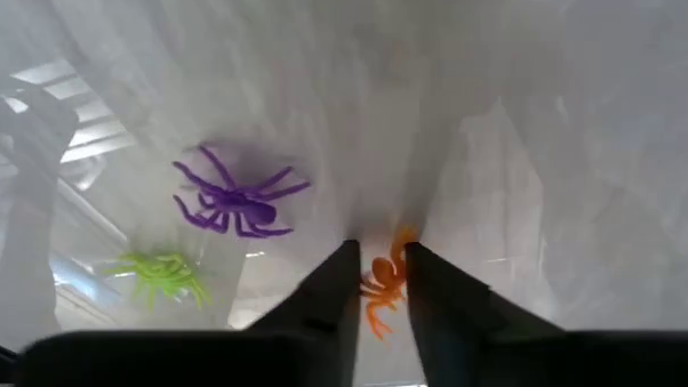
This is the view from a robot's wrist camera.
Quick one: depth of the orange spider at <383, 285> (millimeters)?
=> Somewhere near 124 millimeters.
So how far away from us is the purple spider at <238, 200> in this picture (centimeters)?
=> 10.4 centimeters, roughly.
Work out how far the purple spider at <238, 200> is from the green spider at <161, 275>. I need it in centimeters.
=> approx 5.6 centimeters
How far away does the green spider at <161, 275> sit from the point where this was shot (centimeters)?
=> Estimated at 13.6 centimeters.
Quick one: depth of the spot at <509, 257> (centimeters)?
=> That's 11.8 centimeters.
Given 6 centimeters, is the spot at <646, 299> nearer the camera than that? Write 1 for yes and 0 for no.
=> 0
